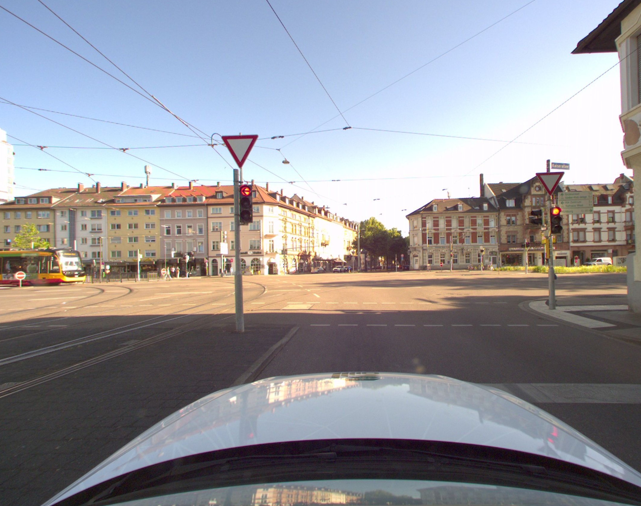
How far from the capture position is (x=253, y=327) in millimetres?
6840

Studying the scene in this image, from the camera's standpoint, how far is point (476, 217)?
179 feet

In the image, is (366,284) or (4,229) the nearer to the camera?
(366,284)

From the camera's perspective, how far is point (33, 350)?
5701mm

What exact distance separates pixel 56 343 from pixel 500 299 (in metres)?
13.2

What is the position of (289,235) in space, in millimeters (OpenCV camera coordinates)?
(-6490, -3799, 65296)

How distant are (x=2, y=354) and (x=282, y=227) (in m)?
57.6

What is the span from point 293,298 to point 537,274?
2557cm

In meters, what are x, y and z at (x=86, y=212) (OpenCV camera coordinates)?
(-46.68, -7.90, 64.56)

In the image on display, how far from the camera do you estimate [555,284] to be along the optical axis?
15.5 metres

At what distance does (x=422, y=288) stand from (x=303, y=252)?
56394 millimetres

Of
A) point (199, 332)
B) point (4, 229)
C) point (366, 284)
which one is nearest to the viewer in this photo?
point (199, 332)

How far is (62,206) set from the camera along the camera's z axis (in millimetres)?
64588

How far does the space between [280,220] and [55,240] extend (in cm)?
4517

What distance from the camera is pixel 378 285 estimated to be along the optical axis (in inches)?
716

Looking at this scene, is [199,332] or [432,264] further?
[432,264]

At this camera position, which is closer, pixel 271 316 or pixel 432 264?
pixel 271 316

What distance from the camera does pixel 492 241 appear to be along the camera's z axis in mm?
55337

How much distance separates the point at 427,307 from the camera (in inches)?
357

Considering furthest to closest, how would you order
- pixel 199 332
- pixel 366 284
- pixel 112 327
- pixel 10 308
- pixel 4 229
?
pixel 4 229
pixel 366 284
pixel 10 308
pixel 112 327
pixel 199 332

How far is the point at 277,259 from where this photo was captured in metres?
60.7

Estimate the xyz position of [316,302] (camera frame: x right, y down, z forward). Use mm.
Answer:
(-105, 1837, 10946)

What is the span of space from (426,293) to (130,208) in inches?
2630
